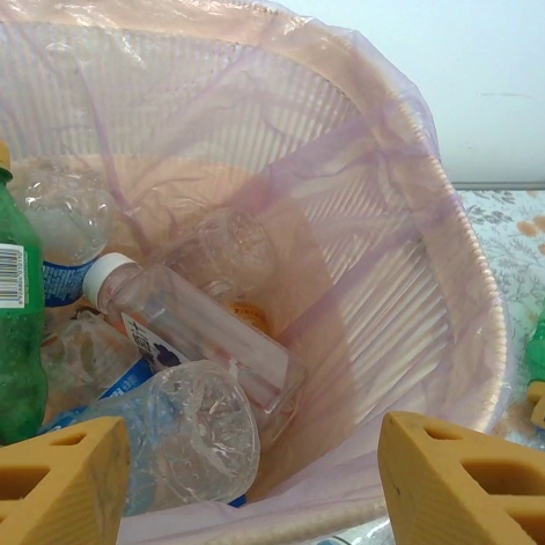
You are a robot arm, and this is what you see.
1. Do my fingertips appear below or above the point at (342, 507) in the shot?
Above
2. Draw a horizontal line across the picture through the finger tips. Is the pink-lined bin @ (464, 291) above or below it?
Above
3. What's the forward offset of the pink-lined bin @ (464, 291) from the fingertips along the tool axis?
Roughly 0.074 m
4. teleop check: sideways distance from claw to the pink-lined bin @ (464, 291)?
Right by 0.075 m
